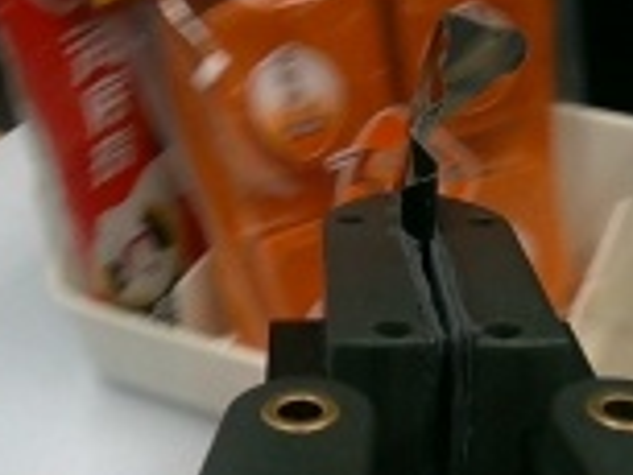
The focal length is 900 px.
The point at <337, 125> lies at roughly 30 cm from the camera.
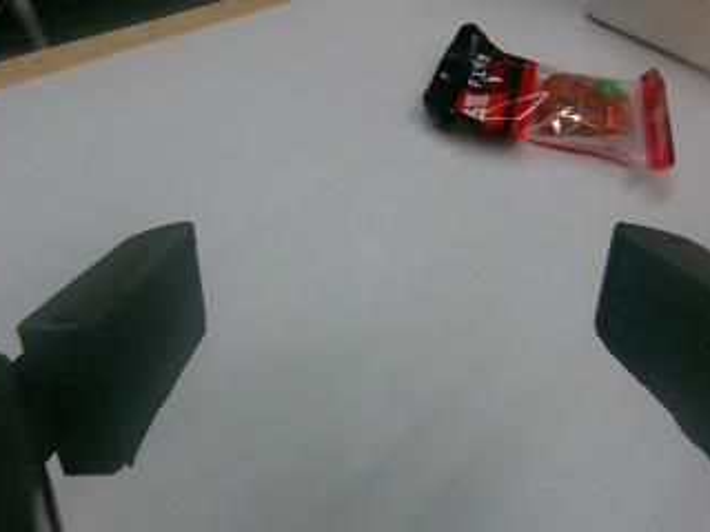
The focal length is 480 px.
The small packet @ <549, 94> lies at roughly 31 cm from the camera.
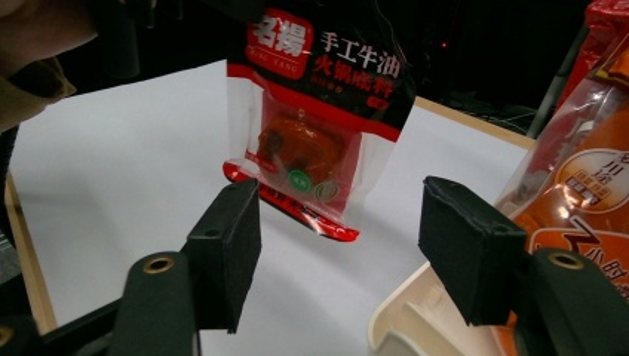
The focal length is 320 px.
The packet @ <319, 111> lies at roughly 18 cm from the camera.
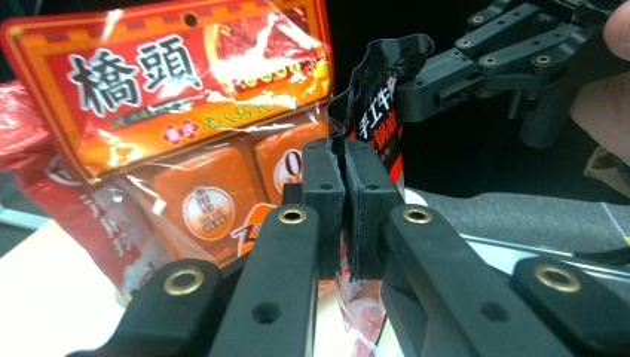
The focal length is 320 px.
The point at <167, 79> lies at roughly 19 cm from the camera.
